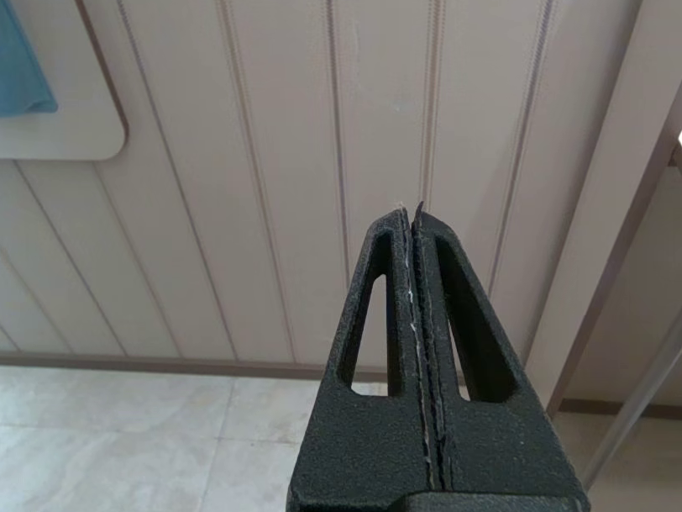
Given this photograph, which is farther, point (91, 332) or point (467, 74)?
point (91, 332)

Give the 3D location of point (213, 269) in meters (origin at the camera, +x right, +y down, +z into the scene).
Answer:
(-0.208, 0.022, 0.907)

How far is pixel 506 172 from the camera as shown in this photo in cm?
71.2

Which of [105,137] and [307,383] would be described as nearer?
[105,137]

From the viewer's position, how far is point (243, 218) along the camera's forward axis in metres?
0.817

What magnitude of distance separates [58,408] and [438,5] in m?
1.027

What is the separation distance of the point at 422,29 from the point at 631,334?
0.611 meters

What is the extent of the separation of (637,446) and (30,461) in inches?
44.69

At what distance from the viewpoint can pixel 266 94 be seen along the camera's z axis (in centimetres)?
66.8

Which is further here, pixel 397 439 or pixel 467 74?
pixel 467 74

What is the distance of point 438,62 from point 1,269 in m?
0.815

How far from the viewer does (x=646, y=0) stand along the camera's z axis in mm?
513

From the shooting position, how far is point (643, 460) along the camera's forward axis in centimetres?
96.5

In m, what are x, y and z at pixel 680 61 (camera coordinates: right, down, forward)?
(0.278, -0.158, 0.426)

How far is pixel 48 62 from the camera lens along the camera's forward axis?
64.3cm

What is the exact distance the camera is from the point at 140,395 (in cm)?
109.7

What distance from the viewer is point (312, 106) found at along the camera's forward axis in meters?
0.674

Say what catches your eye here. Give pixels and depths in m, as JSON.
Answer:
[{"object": "panelled wall", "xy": [293, 150], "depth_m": 0.723}]
